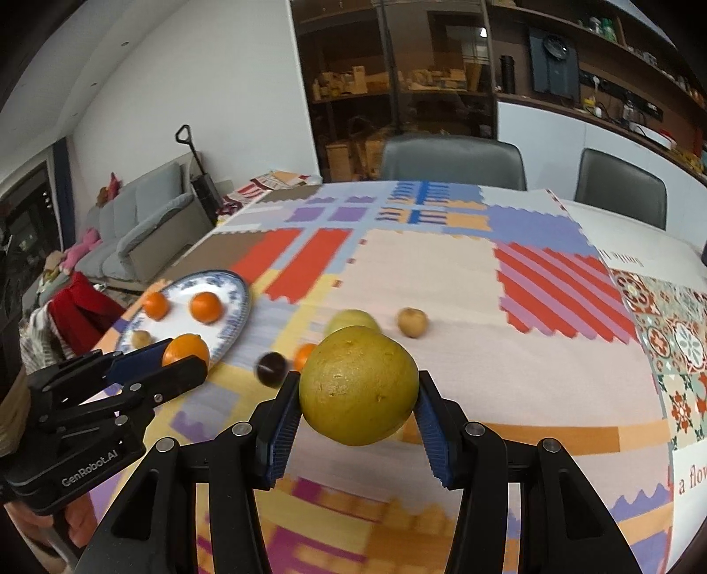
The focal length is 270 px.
the large yellow-green fruit seen at column 359, row 391 z-depth = 8.9 cm
more distant of the dark plum seen at column 271, row 369 / the sofa seen at column 146, row 230 = the sofa
camera range to the surface at column 306, row 86 = 94.4 cm
closer to viewer the surface at column 330, row 187 vs the surface at column 540, row 214 = the surface at column 540, row 214
